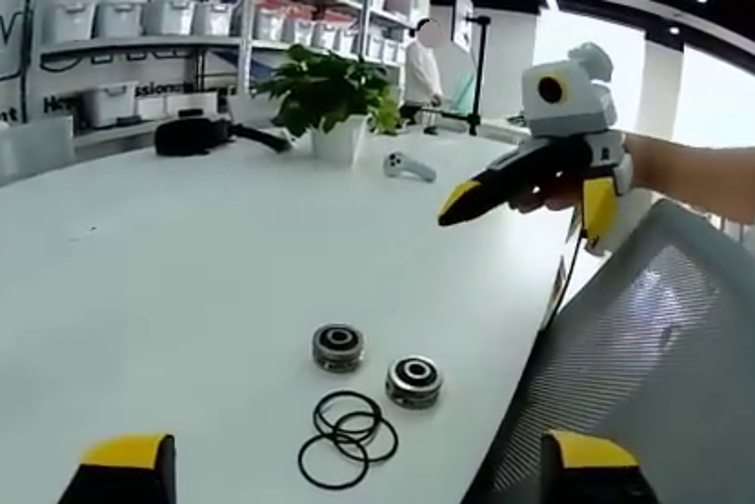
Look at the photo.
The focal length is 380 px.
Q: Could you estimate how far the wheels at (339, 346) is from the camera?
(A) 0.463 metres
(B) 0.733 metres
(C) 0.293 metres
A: C
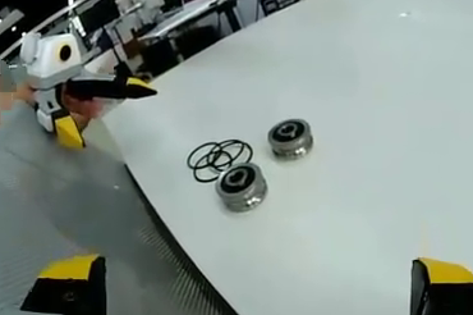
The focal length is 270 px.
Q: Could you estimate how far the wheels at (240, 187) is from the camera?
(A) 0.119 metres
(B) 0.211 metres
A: B
